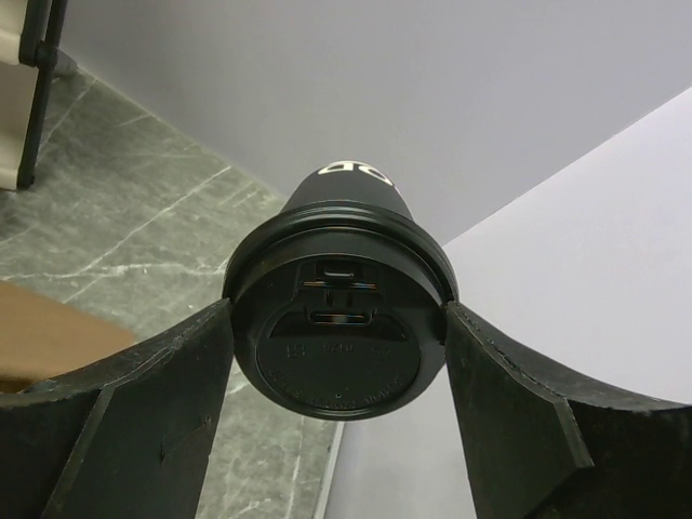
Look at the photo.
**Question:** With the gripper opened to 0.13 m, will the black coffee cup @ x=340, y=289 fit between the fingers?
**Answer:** Yes

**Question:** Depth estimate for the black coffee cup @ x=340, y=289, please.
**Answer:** I'd estimate 0.135 m.

